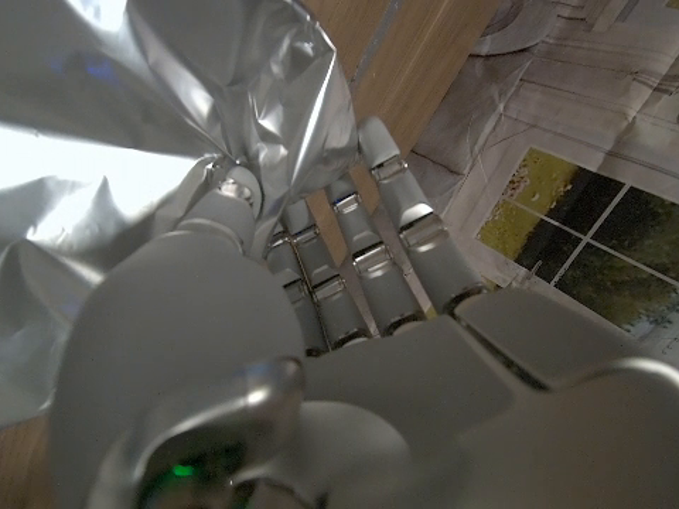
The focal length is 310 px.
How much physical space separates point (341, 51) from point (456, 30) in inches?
10.03

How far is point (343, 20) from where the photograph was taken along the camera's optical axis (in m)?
0.29

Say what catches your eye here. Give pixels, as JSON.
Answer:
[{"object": "foil", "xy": [38, 212]}]

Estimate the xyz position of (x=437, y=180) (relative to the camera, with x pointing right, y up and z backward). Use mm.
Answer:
(170, 119, -572)

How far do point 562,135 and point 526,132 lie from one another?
4.4 cm

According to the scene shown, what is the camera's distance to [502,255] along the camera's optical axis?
0.53 metres

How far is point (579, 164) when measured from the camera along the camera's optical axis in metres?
0.47

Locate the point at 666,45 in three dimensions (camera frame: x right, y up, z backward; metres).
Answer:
(0.400, 0.235, -0.429)

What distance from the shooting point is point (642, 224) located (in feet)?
1.40

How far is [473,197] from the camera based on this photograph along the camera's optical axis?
0.55 m

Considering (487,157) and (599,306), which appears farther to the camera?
(487,157)

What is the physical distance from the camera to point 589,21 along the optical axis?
477 millimetres

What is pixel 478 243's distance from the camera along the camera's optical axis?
54.7 cm

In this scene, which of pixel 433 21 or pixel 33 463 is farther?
pixel 433 21

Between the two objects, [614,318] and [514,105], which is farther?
[514,105]

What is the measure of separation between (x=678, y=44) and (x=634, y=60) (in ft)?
0.12

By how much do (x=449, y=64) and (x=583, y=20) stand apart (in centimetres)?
17.8

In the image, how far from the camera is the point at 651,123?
16.86 inches
